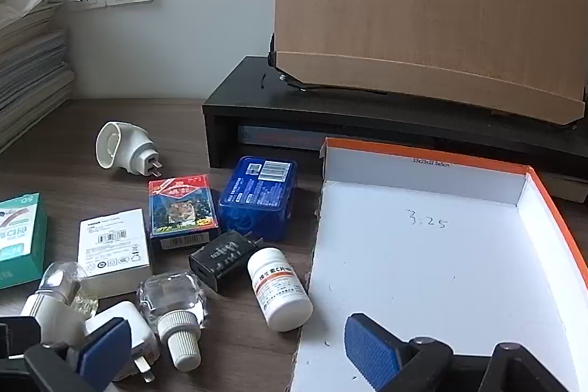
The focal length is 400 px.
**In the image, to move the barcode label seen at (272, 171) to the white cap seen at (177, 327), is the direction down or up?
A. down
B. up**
A

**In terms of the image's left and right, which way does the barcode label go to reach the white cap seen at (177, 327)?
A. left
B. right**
A

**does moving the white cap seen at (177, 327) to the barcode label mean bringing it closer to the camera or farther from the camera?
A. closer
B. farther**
B

